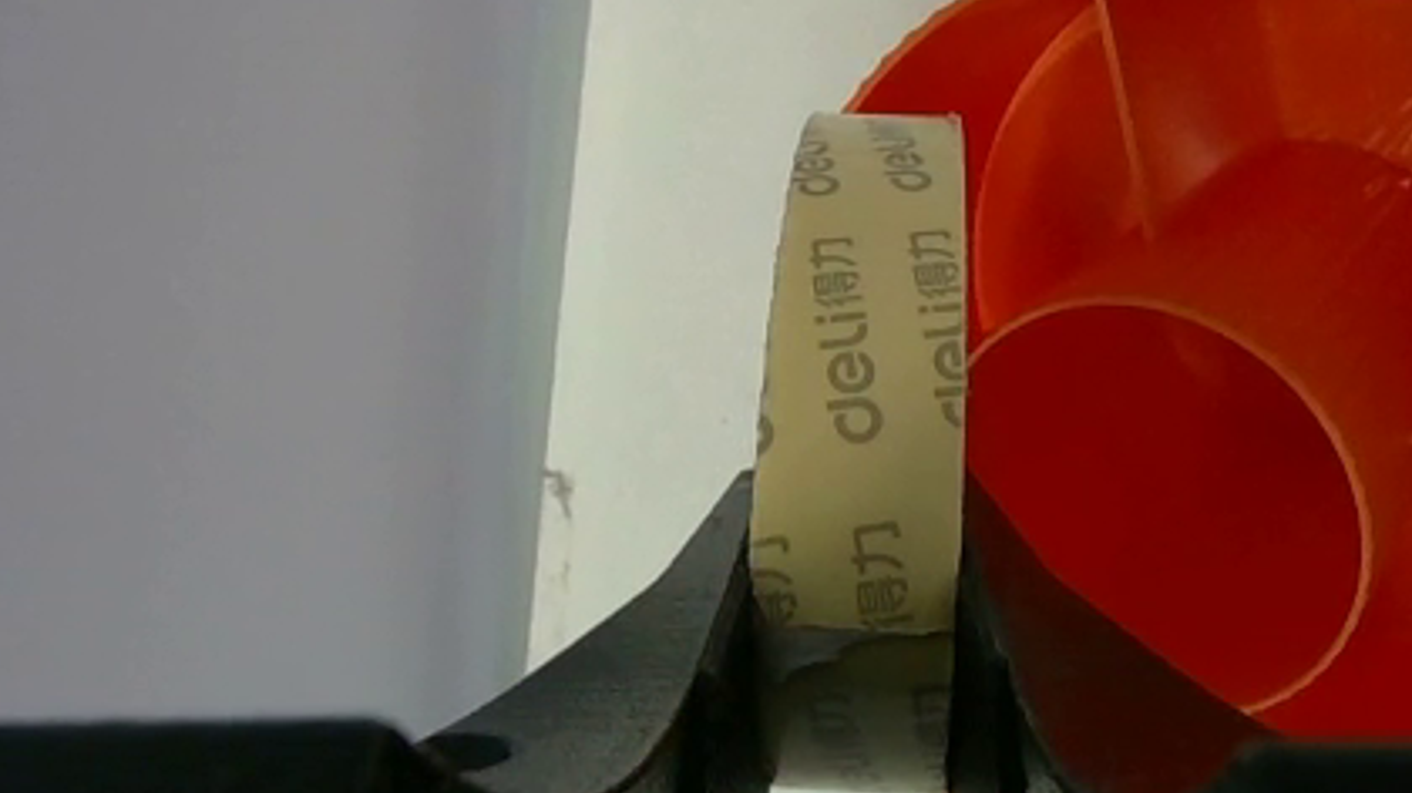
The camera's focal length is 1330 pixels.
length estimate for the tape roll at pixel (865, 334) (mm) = 71
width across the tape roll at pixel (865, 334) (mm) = 19
